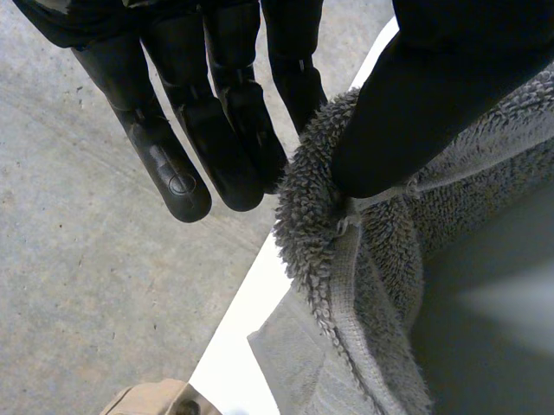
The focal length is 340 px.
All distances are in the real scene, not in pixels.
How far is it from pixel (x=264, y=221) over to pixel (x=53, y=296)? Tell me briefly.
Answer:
The estimated distance from pixel (x=53, y=296) to pixel (x=264, y=221) is 38.1 cm.
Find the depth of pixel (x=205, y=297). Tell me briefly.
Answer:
The distance between the lens and pixel (x=205, y=297) is 62.6 cm.
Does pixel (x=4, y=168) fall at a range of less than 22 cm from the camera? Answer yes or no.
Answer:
No.
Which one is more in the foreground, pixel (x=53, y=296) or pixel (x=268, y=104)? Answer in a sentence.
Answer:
Looking at pixel (x=53, y=296) and pixel (x=268, y=104), the camera sits closer to pixel (x=53, y=296).
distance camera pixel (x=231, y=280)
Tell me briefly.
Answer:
The camera is separated from pixel (x=231, y=280) by 64.7 cm.
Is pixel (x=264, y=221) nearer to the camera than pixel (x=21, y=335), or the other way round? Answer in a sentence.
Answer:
Comparing pixel (x=21, y=335) with pixel (x=264, y=221), the nearer to the camera is pixel (x=21, y=335).
